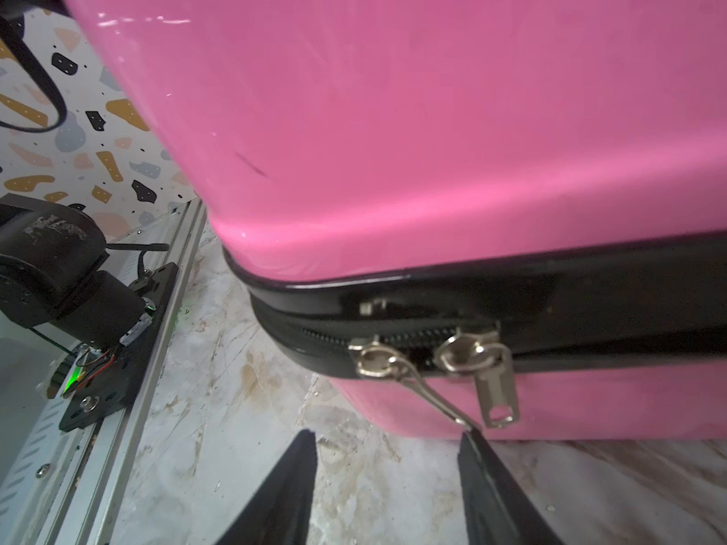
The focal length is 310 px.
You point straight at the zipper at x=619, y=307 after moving 48 millimetres right and 53 millimetres up.
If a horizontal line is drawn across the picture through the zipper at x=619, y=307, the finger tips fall below it.
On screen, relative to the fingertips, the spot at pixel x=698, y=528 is lower.
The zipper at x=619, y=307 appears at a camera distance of 64 millimetres.
